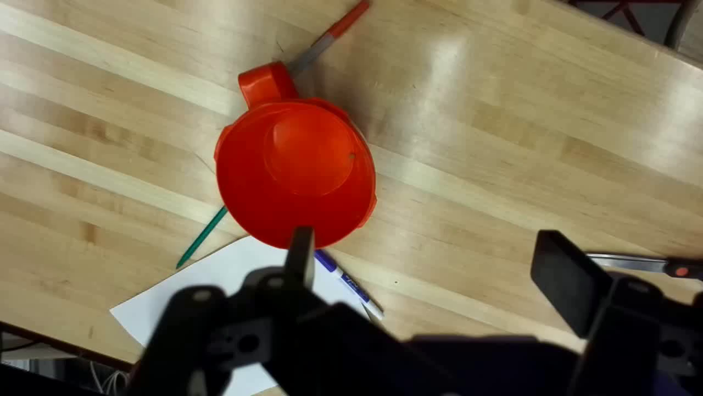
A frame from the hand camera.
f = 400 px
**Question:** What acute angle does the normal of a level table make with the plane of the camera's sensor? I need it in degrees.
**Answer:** 66

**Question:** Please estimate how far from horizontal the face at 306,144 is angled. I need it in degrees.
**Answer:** 4

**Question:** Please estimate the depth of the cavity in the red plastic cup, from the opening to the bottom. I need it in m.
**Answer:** 0.08

